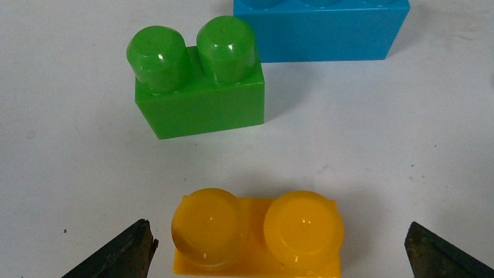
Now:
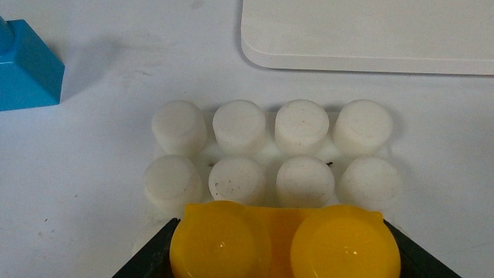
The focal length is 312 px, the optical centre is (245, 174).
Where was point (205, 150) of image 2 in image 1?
out of view
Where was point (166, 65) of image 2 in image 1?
[484, 31]
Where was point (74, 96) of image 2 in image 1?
[398, 53]
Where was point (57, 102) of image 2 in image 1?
[384, 57]
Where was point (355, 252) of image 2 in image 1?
moved
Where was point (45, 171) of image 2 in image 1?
[395, 120]
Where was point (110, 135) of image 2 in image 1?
[450, 93]
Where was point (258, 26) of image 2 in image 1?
out of view
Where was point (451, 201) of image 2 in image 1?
out of view
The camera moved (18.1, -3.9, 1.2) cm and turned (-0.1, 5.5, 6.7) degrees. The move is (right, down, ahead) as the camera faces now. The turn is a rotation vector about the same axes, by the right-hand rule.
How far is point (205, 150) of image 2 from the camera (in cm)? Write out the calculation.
In image 1: out of view, so can't triangulate
Estimated depth ~ 17.2 cm
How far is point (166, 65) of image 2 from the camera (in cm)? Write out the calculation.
In image 1: (484, 31)
Lens distortion: small
Corrected for the turn = (484, 31) rotated by (0.1, -5.5, -6.7) degrees = (423, 16)
Parallax in x = 423 - 166 = 257 px
Pixels from centre = 423 - 245 = 178 px
Depth = (focal length * move right - pixels from centre * move ahead) / parallax = (312 * 18.1 - 178 * 1.2) / 257 = (5647.2 - 213.6) / 257 = 5433.6 / 257 = 21.1 cm
